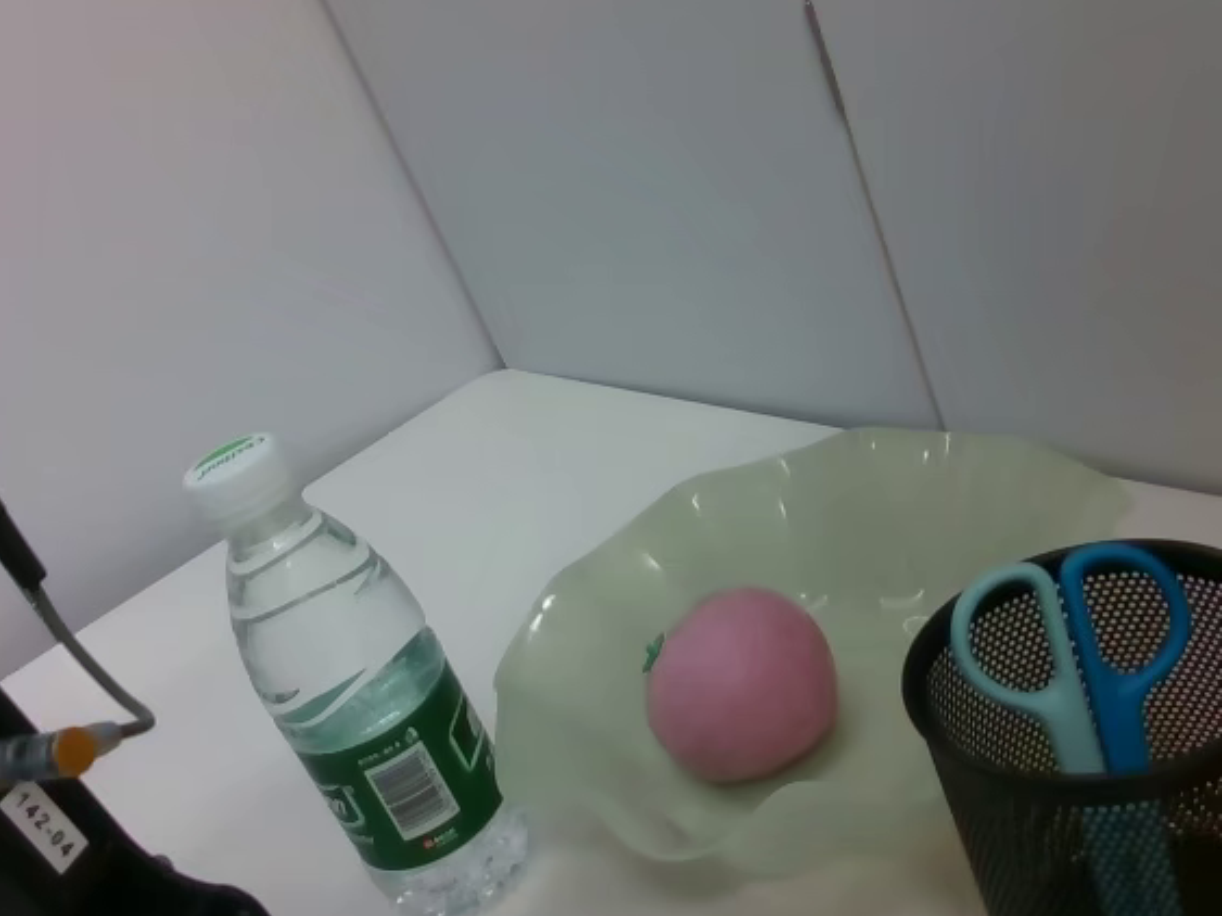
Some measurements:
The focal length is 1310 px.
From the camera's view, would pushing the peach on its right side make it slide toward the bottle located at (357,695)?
yes
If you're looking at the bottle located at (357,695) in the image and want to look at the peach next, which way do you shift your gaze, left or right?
right
